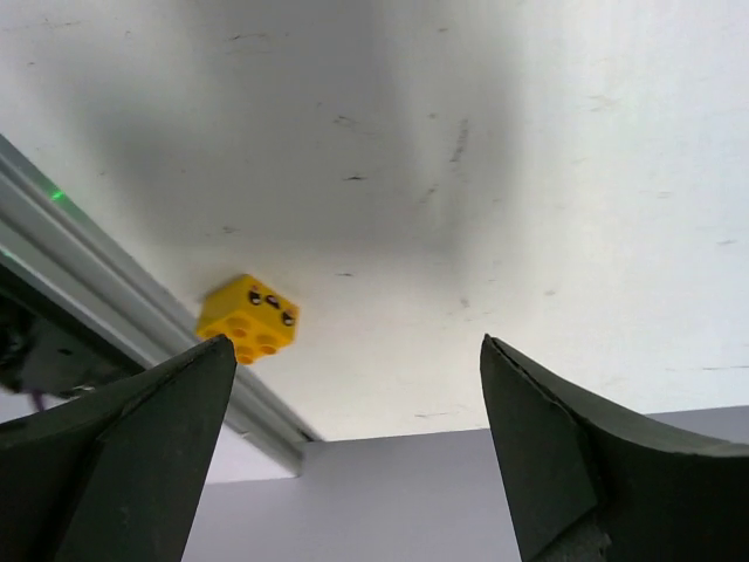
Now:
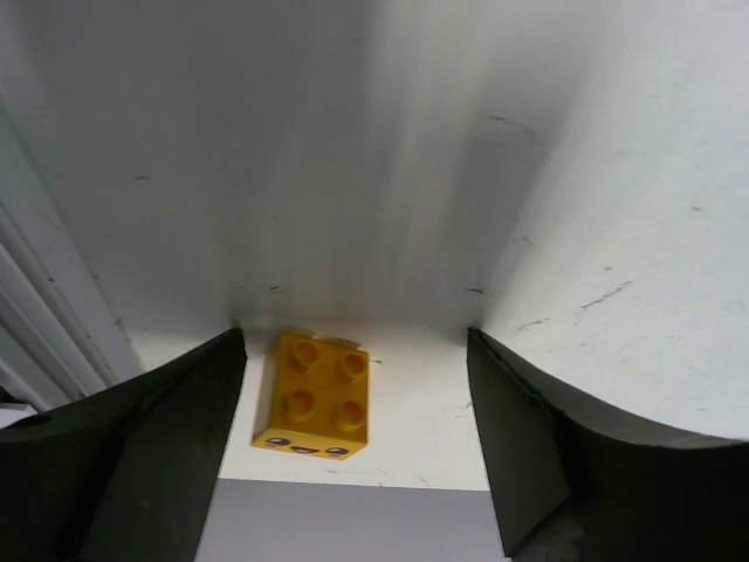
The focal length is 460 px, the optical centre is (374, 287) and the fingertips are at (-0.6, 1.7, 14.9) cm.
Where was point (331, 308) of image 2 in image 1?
[268, 234]
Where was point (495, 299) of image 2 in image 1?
[376, 180]
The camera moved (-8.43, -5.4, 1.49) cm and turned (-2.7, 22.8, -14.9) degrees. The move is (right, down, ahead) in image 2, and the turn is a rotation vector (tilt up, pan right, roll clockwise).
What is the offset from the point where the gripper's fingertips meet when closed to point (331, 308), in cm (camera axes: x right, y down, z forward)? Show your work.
Match in image 1: (268, 234)
Lens distortion: small
Corrected for the turn = (268, 234) rotated by (2.7, -22.8, 14.9) degrees = (69, 142)
Parallax in x = 69 - 331 = -262 px
Pixels from centre = 69 - 374 = -305 px
Depth = (focal length * move right - pixels from centre * move ahead) / parallax = (460 * (-8.43) - (-305) * 1.49) / (-262) = (-3877.8 - (-454.45)) / (-262) = -3423.35 / (-262) = 13.1 cm
Right of the camera = (x - centre x) * depth / focal length = (331 - 374) * 13.1 / 460 = -1.2 cm
Down from the camera = (y - centre y) * depth / focal length = (308 - 287) * 13.1 / 460 = 0.6 cm
Offset = (right, down, depth) - fingertips = (-1.2, 0.6, 13.1) - (-0.6, 1.7, 14.9) = (-0.6, -1.1, -1.8) cm
Between the fingers? no
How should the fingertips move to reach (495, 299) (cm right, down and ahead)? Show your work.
Match in image 1: (376, 180)
Lens distortion: small
Corrected for the turn = (376, 180) rotated by (2.7, -22.8, 14.9) degrees = (218, 128)
Parallax in x = 218 - 495 = -277 px
Pixels from centre = 218 - 374 = -156 px
Depth = (focal length * move right - pixels from centre * move ahead) / parallax = (460 * (-8.43) - (-156) * 1.49) / (-277) = (-3877.8 - (-232.44)) / (-277) = -3645.36 / (-277) = 13.2 cm
Right of the camera = (x - centre x) * depth / focal length = (495 - 374) * 13.2 / 460 = 3.5 cm
Down from the camera = (y - centre y) * depth / focal length = (299 - 287) * 13.2 / 460 = 0.3 cm
Offset = (right, down, depth) - fingertips = (3.5, 0.3, 13.2) - (-0.6, 1.7, 14.9) = (4.1, -1.4, -1.7) cm
Between the fingers? no
